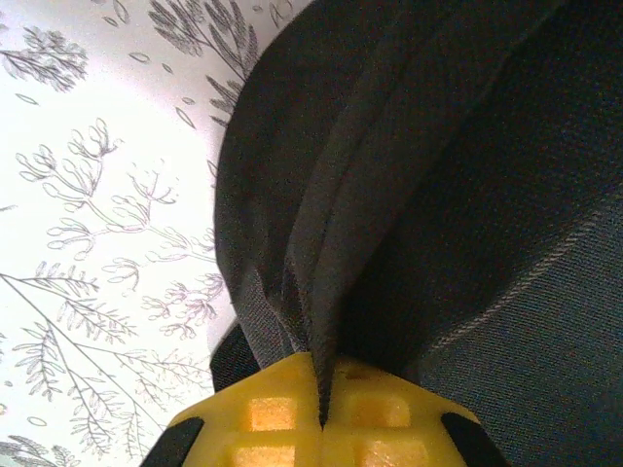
camera range to the surface at (88, 27) (centimetres): 12.2
deeper of the surface at (225, 401) and the surface at (221, 99): surface at (221, 99)
the surface at (163, 404) camera depth (centimetres): 18.6
additional distance the surface at (142, 451) beyond the surface at (20, 220) (centimetres): 5.6
measured depth of the surface at (100, 325) (centimetres): 16.1
spatial distance the surface at (100, 325) to the surface at (88, 27) (centimetres): 11.5
